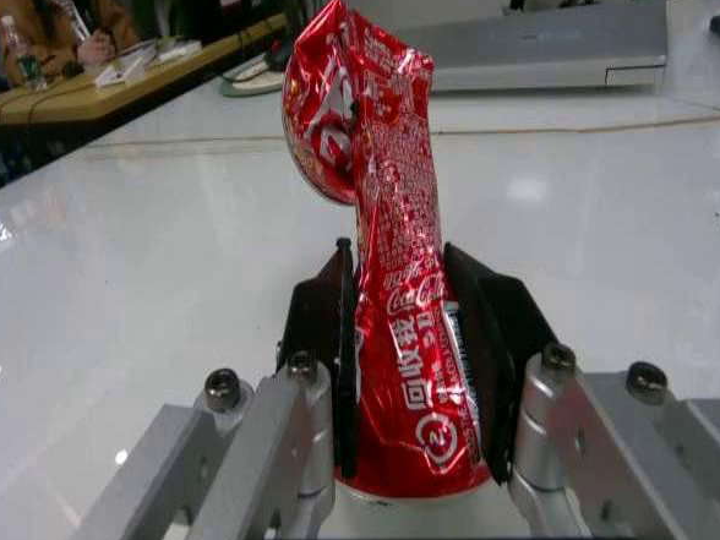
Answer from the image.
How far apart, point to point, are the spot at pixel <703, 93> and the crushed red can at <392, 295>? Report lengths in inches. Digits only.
11.3
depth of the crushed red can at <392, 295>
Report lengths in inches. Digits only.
4.6
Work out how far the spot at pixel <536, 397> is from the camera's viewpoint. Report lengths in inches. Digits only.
3.3
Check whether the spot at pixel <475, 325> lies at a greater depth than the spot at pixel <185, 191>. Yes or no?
no
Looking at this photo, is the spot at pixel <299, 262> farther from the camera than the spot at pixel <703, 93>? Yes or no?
no
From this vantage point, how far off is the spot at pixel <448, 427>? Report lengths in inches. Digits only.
3.9
